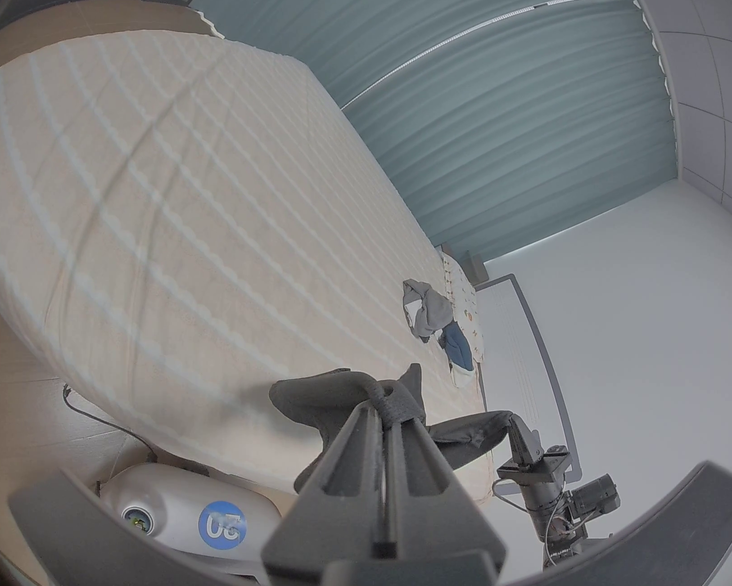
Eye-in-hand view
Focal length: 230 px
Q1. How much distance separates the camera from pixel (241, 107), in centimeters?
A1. 43.5 centimeters

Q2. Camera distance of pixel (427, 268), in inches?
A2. 48.1 inches

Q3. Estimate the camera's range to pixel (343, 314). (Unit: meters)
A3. 0.514 meters

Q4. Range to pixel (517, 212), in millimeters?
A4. 1587 millimeters

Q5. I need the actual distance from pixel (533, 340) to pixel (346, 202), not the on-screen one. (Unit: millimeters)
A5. 1341 millimeters

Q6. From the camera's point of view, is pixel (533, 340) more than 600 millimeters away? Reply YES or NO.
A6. YES

